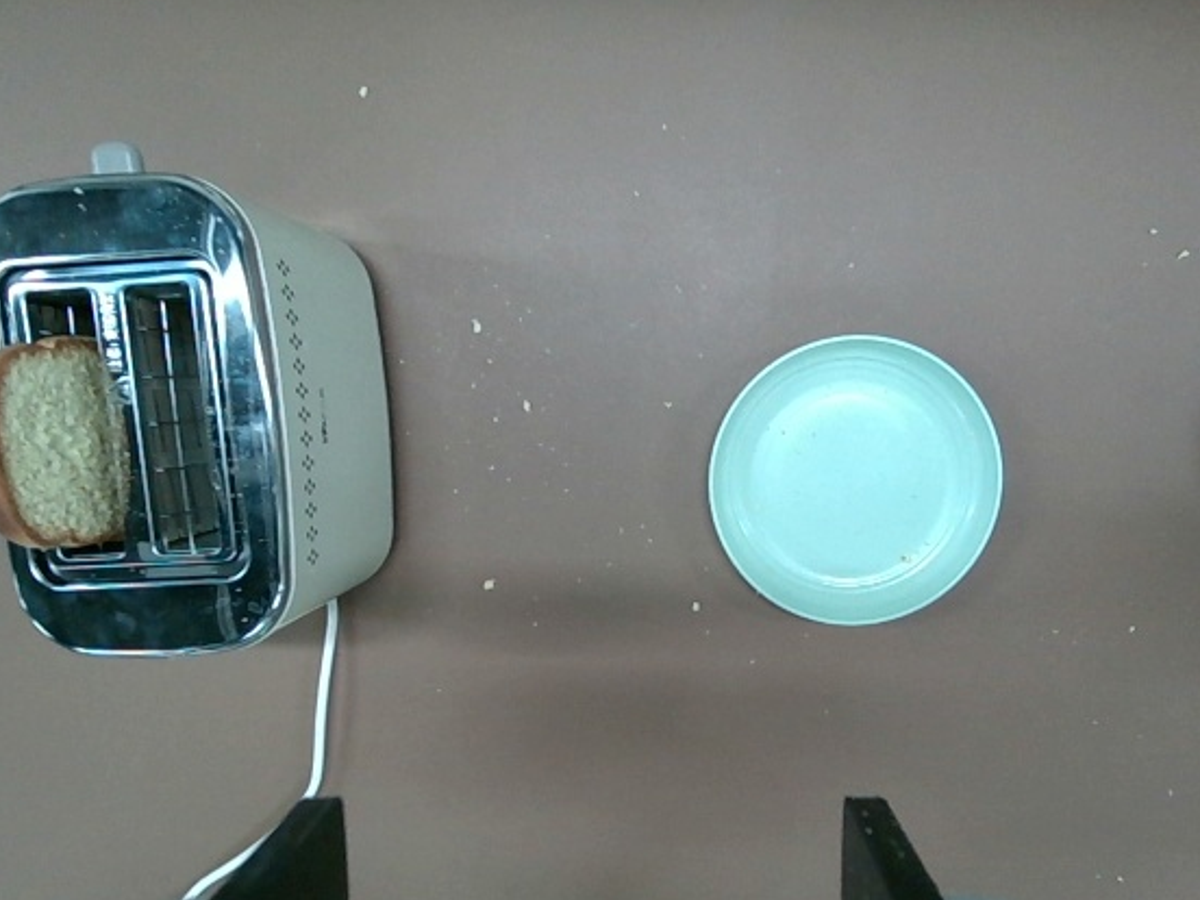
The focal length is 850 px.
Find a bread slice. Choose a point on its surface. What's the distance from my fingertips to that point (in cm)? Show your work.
Where the fingertips would meet: at (597, 814), depth ≈ 16.4 cm
Bread slice: at (42, 411), depth ≈ 40.9 cm
Forward = object depth − fingertip depth = 40.9 − 16.4 = 24.5 cm
Right of the fingertips ≈ -28.7 cm
Down from the fingertips ≈ -10.4 cm
Distance = √(forward² + right² + down²) = √(24.5² + (-28.7)² + (-10.4)²) = 39.1 cm
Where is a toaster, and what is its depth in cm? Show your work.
Pixel: (231, 318)
Edge pixels: (150, 172), (226, 649)
Span in pixels = √((226 − 150)² + (649 − 172)²) = 483 px
Real span ≈ 24.4 cm
Distance from the camera = focal length × real span / span in pixels = 850 × 24.4 / 483 = 42.9 cm
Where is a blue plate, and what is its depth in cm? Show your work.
Pixel: (857, 453)
Edge pixels: (752, 584), (959, 377)
Span in pixels = √((959 − 752)² + (584 − 377)²) = 293 px
Real span ≈ 19.8 cm
Distance from the camera = focal length × real span / span in pixels = 850 × 19.8 / 293 = 57.4 cm
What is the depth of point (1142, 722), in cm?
60.7
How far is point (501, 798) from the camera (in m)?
0.637
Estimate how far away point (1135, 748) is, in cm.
61.0
